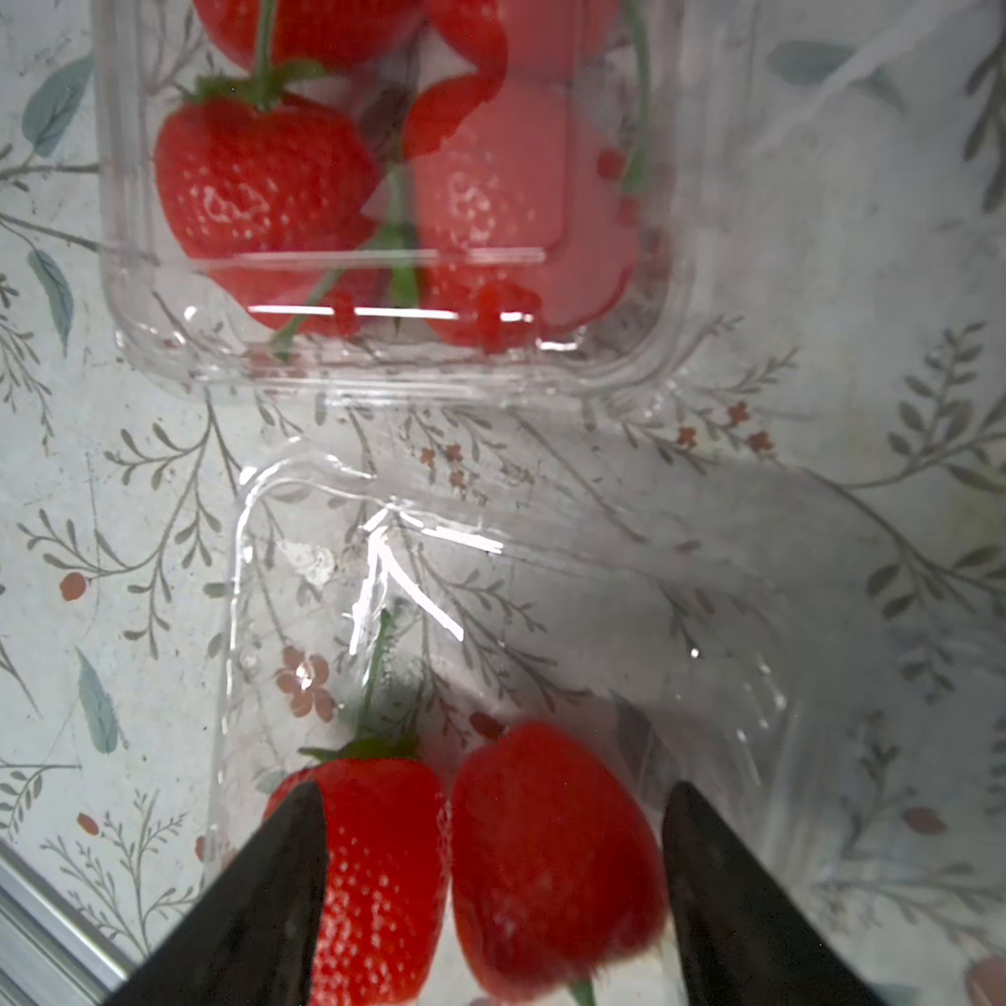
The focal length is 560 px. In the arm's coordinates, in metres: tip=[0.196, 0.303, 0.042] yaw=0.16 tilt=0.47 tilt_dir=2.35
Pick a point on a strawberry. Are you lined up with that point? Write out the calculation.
Strawberry: at (555, 850)
Where the gripper would land: (545, 724)
Gap right in the picture ≈ 0.008 m
Gap up in the picture ≈ -0.005 m
Picture right, in the arm's axes = (cos(yaw), sin(yaw)) = (cos(0.16), sin(0.16)) = (0.987, 0.159)
Picture up, in the arm's axes = (-sin(yaw), cos(yaw)) = (-0.159, 0.987)
Move = gap right × picture right + gap up × picture up = 0.008 × (0.987, 0.159) + (-0.005) × (-0.159, 0.987) = (0.009, -0.004) m
Target = tip + move = (0.196, 0.303) + (0.009, -0.004) = (0.205, 0.299) m
Distance to move = √(0.009² + (-0.004)²) = 0.010 m
Lined up (within 0.02 m)? 0.010 < 0.02, so yes
